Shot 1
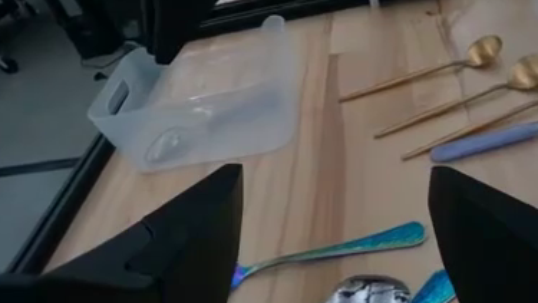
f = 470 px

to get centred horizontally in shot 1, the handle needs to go left.
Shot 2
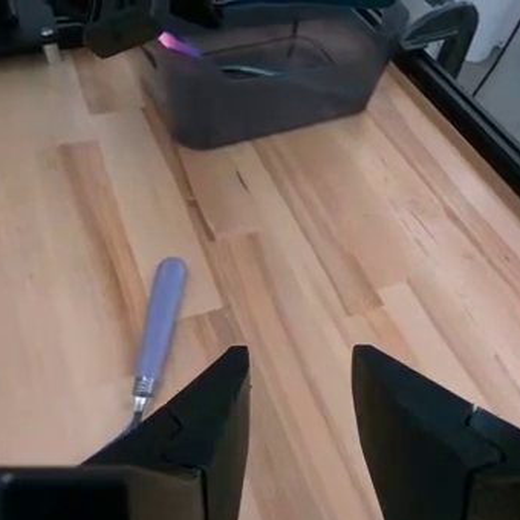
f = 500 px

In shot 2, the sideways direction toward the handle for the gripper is left.
